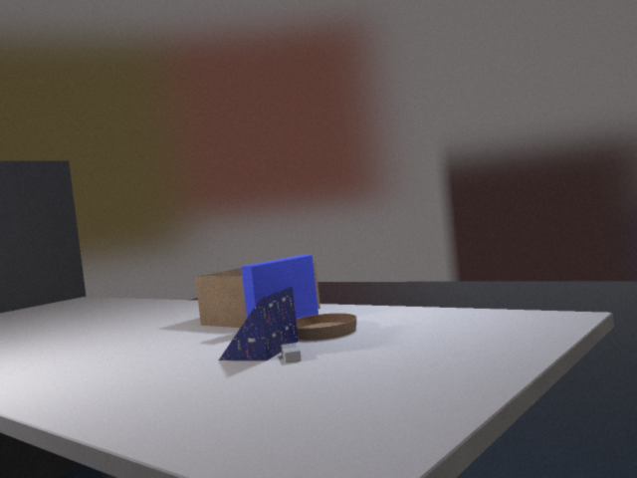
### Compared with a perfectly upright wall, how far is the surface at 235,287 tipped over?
roughly 0°

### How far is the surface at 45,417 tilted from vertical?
roughly 90°

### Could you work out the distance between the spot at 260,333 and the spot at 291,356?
roughly 7.0 centimeters

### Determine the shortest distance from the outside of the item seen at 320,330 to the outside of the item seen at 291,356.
roughly 8.7 centimeters

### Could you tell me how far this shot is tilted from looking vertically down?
roughly 87°

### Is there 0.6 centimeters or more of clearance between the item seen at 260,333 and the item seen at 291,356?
yes

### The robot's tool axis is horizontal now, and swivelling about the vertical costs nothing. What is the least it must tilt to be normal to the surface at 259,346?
roughly 0°

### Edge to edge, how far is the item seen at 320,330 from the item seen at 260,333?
roughly 1.0 centimeters

